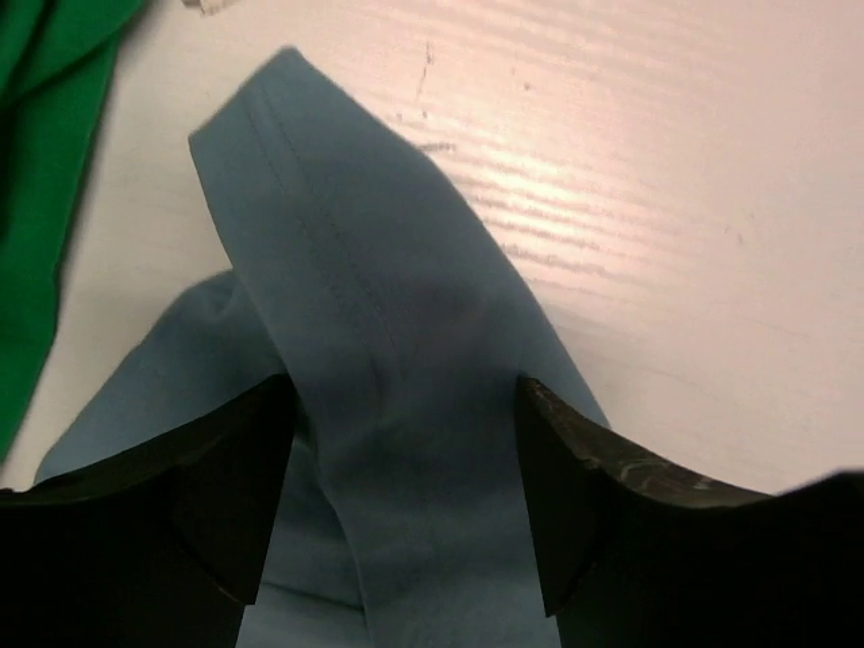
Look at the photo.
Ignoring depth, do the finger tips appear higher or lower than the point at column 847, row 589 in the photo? higher
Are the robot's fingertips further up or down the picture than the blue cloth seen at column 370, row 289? down
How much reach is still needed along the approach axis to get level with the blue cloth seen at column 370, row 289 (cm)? 1.0
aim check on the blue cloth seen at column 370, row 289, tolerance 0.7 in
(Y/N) N
